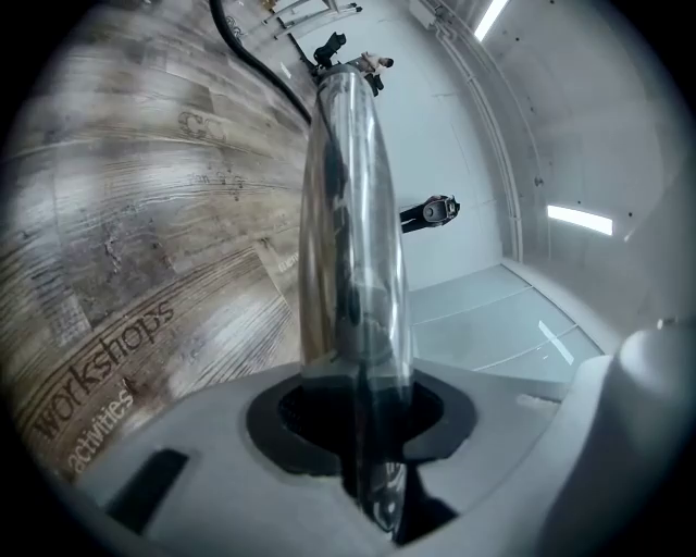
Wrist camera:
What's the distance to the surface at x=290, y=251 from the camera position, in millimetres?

approximately 343 mm

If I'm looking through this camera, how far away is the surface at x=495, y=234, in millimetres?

approximately 2887 mm

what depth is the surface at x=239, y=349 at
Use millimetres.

approximately 177 mm

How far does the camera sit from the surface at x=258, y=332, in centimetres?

approximately 21.3 cm

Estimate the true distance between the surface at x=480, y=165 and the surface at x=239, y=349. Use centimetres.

approximately 414.2 cm

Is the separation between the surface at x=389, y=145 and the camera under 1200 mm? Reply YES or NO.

NO

